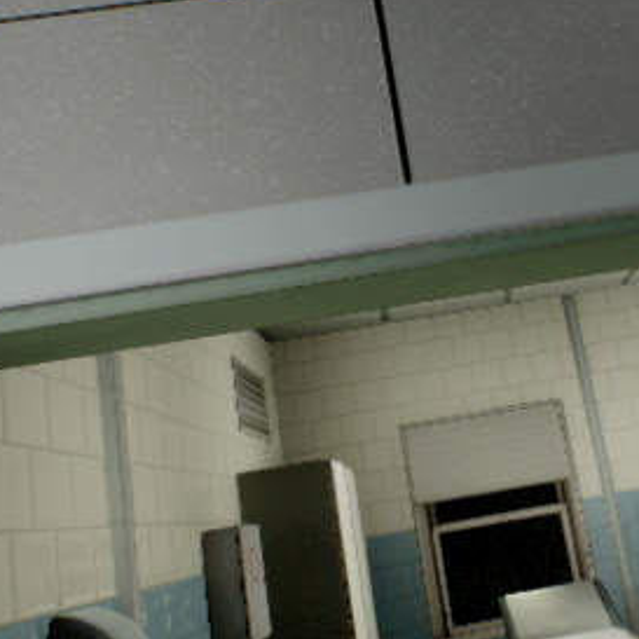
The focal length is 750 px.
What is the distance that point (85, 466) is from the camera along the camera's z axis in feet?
9.26

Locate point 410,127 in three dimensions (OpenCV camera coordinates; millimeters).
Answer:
(158, -312, 1237)

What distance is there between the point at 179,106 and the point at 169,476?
2571 mm

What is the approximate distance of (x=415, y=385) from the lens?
6.14 m

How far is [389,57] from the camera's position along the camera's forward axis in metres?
1.27

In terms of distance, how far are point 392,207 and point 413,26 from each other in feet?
1.11

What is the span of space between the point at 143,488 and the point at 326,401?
3052 mm

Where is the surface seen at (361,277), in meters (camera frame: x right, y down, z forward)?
(0.07, -0.06, 1.18)

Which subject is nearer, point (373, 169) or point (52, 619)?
point (373, 169)

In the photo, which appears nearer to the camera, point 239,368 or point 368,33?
point 368,33

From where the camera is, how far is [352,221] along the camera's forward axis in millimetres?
1178

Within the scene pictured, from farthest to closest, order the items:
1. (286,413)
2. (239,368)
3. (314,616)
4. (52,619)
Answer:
1. (286,413)
2. (239,368)
3. (314,616)
4. (52,619)

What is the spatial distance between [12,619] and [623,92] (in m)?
2.07

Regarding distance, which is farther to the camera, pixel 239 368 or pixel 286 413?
pixel 286 413

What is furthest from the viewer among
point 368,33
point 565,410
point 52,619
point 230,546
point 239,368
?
point 565,410

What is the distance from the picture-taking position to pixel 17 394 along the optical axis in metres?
2.49

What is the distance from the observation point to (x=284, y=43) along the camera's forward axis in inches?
51.6

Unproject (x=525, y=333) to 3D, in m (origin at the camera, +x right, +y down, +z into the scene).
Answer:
(1.75, 0.12, 6.09)

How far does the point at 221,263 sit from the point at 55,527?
1.67 meters

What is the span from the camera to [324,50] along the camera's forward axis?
130 cm

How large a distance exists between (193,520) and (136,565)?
86 centimetres

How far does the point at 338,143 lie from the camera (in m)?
1.25

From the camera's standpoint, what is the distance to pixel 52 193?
1.30m
